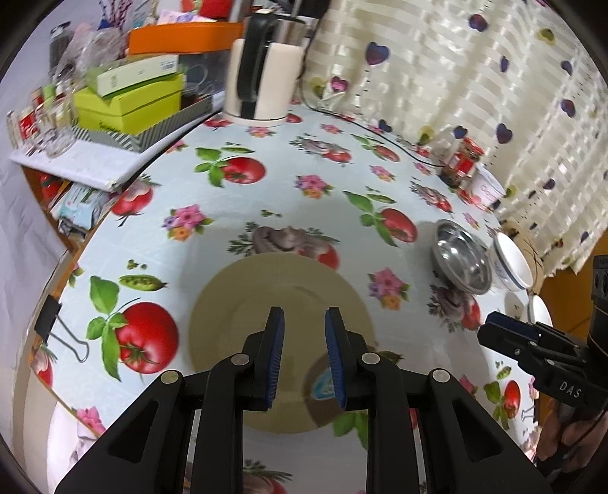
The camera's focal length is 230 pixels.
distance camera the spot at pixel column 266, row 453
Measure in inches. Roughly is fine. 5 inches.
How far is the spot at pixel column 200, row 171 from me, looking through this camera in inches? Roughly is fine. 11 inches.
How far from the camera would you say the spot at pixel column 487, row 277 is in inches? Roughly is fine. 10 inches.
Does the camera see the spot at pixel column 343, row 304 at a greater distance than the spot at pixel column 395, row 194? No.
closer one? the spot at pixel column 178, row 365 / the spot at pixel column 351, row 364 The spot at pixel column 351, row 364.
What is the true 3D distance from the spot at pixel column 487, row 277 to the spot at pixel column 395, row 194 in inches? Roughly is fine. 8 inches.
